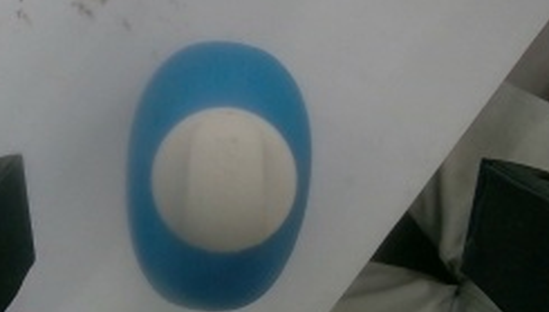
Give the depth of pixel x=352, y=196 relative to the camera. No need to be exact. 31 cm
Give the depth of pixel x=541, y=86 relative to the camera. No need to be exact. 102 cm
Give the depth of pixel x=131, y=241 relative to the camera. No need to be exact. 29 cm
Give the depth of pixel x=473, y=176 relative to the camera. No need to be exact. 45 cm
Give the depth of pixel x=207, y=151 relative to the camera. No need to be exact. 10 cm
